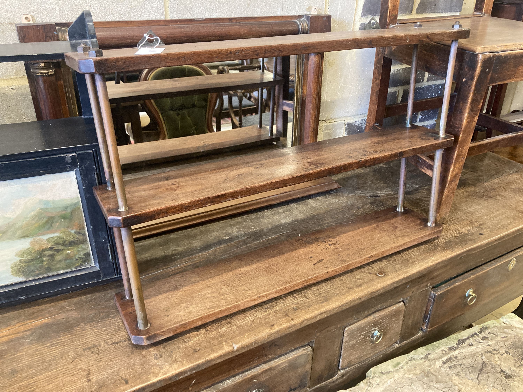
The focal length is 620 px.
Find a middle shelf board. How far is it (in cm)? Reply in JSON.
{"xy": [262, 172], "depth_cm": 126.5}
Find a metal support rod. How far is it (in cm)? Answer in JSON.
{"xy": [442, 134], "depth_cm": 141.6}
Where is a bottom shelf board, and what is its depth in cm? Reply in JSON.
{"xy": [269, 271], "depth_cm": 134.6}
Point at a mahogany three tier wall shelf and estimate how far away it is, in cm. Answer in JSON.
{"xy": [260, 176], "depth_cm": 124.1}
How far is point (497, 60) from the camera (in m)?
1.391
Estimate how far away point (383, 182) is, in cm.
180.4
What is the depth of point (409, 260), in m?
1.437
